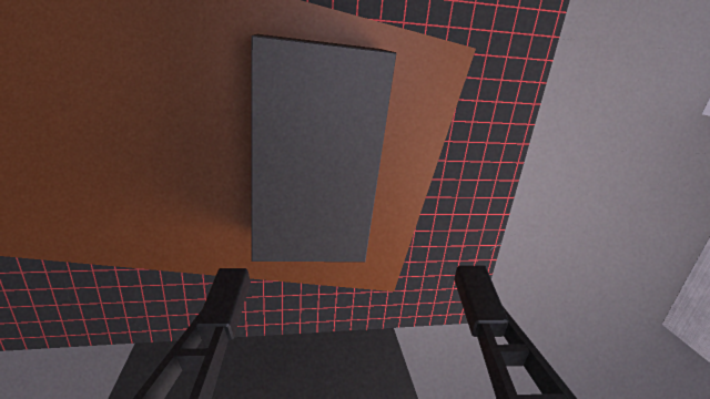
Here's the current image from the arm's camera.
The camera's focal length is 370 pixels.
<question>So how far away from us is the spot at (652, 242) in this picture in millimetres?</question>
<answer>1509 millimetres</answer>
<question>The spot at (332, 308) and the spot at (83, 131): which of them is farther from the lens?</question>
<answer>The spot at (332, 308)</answer>
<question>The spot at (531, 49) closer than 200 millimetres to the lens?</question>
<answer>No</answer>
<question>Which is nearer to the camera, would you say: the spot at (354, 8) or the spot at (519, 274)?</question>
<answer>The spot at (354, 8)</answer>
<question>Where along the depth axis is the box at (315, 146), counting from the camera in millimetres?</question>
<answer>266 millimetres</answer>
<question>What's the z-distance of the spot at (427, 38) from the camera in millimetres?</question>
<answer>296 millimetres</answer>
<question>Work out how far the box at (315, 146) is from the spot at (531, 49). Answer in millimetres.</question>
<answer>205 millimetres</answer>
